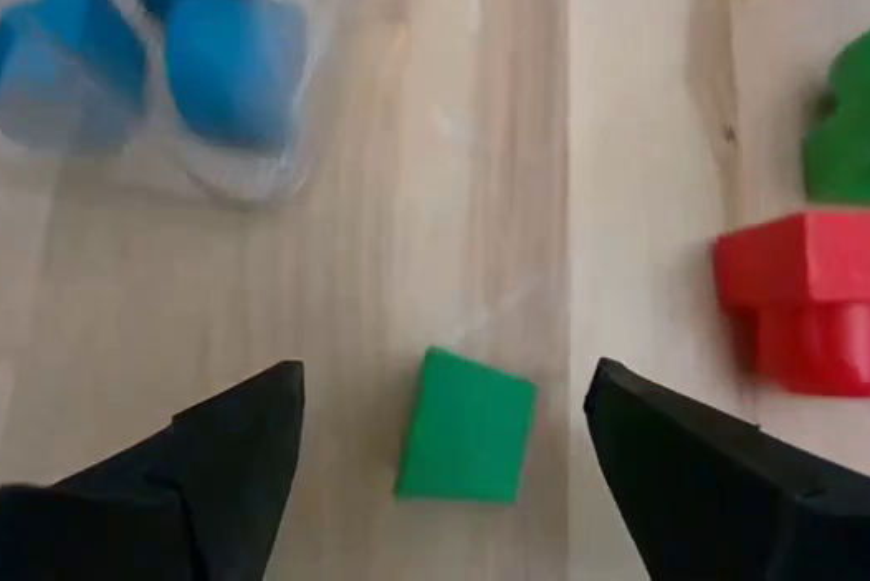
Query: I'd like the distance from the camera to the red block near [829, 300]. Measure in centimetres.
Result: Its depth is about 10.5 centimetres.
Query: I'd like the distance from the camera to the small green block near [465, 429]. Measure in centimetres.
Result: Its depth is about 11.9 centimetres.
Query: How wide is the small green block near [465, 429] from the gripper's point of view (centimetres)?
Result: About 2.7 centimetres.
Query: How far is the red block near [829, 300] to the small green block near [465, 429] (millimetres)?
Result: It comes to 77 millimetres.
